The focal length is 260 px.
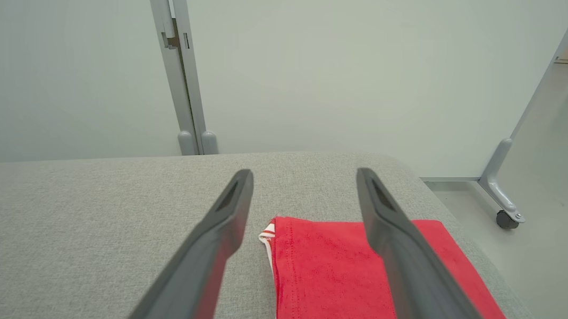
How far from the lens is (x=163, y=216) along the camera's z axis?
31.9 cm

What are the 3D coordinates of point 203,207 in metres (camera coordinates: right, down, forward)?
(-0.101, 0.061, 0.334)

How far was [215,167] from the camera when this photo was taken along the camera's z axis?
41.4cm

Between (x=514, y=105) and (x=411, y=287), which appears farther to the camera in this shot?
(x=514, y=105)

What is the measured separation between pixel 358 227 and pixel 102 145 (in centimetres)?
79.1

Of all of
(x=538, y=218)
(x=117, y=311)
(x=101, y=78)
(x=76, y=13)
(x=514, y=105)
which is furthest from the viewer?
(x=538, y=218)

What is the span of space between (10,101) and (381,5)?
0.98m

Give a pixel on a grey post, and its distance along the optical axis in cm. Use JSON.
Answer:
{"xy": [192, 75], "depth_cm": 68.2}

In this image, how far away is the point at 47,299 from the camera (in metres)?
0.23

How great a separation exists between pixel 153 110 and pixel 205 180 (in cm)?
44.6

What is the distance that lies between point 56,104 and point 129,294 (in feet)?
2.31

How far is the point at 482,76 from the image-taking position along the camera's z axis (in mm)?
690

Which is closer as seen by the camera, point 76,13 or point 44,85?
point 76,13

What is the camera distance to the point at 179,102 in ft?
2.37

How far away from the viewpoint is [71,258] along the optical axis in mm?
268

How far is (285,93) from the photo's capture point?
71.4 centimetres

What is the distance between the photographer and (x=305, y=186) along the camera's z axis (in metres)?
0.38

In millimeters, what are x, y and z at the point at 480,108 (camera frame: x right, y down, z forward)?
(585, -154, 745)
